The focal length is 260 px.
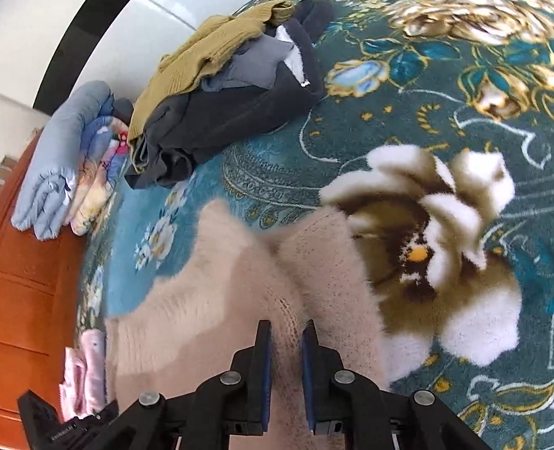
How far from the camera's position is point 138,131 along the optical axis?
1.231ft

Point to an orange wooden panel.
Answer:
(15, 299)

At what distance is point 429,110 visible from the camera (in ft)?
0.542

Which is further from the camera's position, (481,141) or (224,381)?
(481,141)

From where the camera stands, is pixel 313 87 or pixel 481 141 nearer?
pixel 481 141

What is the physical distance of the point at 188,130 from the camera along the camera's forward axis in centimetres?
31.6

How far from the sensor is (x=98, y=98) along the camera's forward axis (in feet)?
3.202

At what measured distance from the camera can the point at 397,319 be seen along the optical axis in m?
0.132

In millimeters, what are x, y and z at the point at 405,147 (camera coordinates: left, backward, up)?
(-93, -170, 59)

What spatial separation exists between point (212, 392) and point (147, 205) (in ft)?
1.758

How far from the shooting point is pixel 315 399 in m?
0.066

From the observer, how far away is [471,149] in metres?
0.135

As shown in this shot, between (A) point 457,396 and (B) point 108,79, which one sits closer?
(A) point 457,396

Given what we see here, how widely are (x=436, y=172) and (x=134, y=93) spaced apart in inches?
73.78

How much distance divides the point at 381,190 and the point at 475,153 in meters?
0.074

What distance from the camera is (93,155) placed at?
2.879 ft

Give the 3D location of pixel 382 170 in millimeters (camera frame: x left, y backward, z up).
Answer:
(-76, -177, 42)
